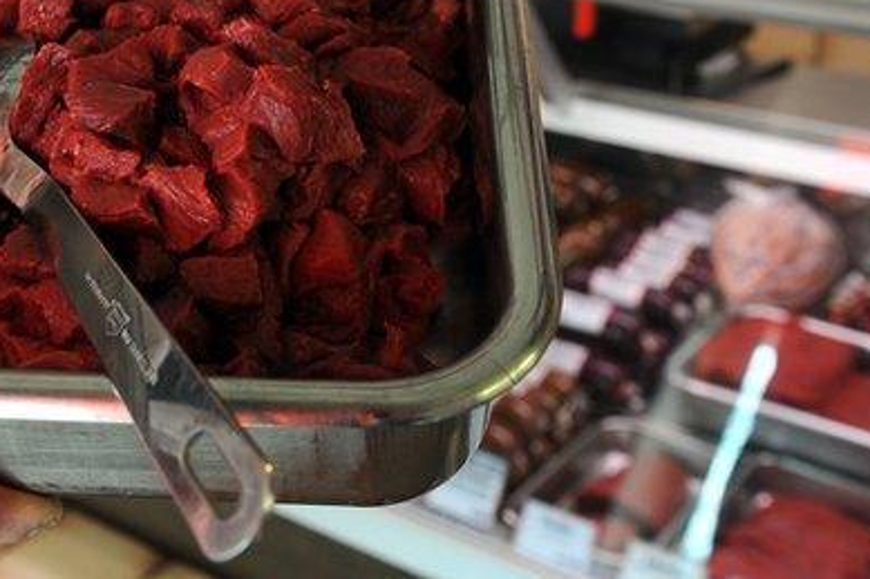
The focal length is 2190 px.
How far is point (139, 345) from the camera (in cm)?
80.9
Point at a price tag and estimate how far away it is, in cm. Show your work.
Location: (473, 492)
Endpoints: (446, 515), (506, 463)
Apparent size = √((506 − 446)² + (515 − 463)²) = 79 px
True size ≈ 5.5 cm
Depth = focal length × true size / apparent size = 2190 × 5.5 / 79 = 152.5 cm
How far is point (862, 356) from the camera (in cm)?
155.5
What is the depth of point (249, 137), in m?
0.906
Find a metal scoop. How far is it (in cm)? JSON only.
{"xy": [117, 320], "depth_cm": 82.9}
